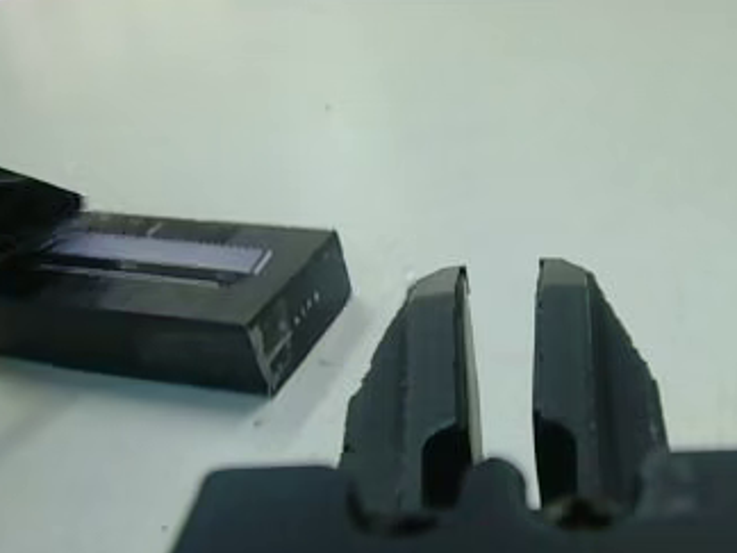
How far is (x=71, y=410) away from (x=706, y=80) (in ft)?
1.169

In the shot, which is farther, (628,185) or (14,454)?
(628,185)

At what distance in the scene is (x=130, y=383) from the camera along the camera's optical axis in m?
0.226

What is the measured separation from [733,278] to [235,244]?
0.548ft

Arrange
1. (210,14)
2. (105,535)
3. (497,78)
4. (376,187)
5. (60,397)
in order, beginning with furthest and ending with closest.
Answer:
1. (210,14)
2. (497,78)
3. (376,187)
4. (60,397)
5. (105,535)

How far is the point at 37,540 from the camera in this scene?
0.582ft

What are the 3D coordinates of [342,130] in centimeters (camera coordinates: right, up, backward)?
(-1.3, 8.0, -38.7)

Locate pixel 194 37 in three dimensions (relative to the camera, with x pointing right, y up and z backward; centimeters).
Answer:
(-14.2, 20.1, -62.4)

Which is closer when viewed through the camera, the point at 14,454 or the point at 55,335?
the point at 14,454

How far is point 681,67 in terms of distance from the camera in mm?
398

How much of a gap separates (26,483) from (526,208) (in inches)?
7.65

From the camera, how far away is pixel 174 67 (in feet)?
1.788

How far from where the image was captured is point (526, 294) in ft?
0.741

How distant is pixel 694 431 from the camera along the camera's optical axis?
160 mm

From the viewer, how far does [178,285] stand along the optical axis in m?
0.219

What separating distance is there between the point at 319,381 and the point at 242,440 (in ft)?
0.092

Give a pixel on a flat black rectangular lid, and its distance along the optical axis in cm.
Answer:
(151, 296), 21.7 cm

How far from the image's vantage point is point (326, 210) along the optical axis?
308 mm
